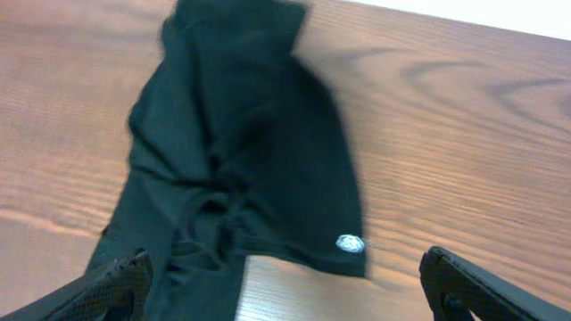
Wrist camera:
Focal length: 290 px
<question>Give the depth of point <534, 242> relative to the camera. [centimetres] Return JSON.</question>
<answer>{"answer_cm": 31.7}</answer>
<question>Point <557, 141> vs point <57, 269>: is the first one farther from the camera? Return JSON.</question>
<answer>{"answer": true}</answer>
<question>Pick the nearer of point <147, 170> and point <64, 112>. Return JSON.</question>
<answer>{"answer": "point <147, 170>"}</answer>
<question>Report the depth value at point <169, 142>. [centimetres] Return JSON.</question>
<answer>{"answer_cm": 28.5}</answer>
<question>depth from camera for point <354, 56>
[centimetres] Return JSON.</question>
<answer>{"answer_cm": 36.6}</answer>
